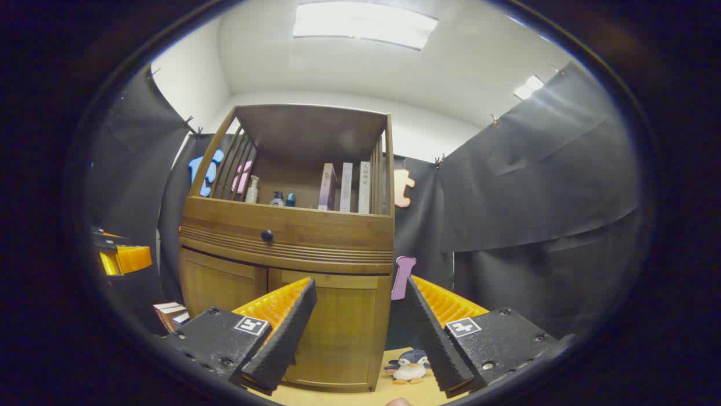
what's the real distance the point at <245, 247> to the point at <254, 89>
Measure in centimeters. A rough figure will do. Don't use digits.
=> Two hundred seventy-five centimetres.
Identify whichever of the point at <262, 139> and the point at <245, 247> lies farther from the camera.
=> The point at <262, 139>.
Compute the depth of the point at <396, 302> in camera coordinates. Measure in centimeters. A rough figure will do. Don't use digits.
=> Ninety-five centimetres.
Out of the point at <315, 173> and the point at <254, 89>, which one is the farther away?
=> The point at <254, 89>.
camera to the point at <326, 92> distance pls
Measure in centimeters. A rough figure will do. Don't use digits.
=> Two hundred eleven centimetres.
what depth is the point at <398, 181> at
Measure in centimeters. A rough figure will do. Don't use digits.
=> One hundred twenty-five centimetres.
